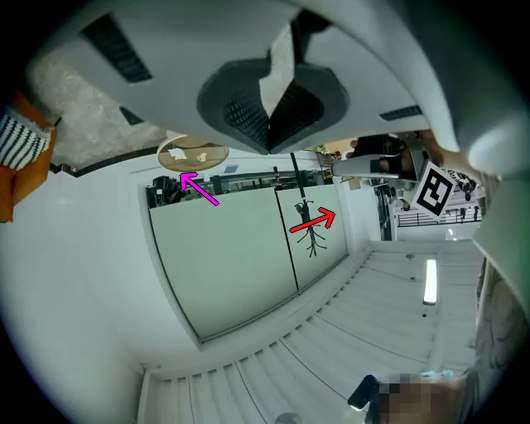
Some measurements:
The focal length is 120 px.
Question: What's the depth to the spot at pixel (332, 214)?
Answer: About 8.7 ft

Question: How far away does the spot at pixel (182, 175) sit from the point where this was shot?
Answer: About 4.2 ft

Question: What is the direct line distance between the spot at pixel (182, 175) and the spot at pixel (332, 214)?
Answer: About 9.5 ft

